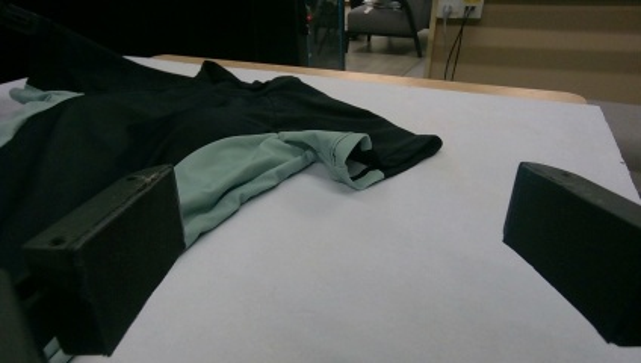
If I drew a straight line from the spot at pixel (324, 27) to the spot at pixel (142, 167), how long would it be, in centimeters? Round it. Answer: approximately 186 cm
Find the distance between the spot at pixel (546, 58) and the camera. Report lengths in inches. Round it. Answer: approximately 49 in
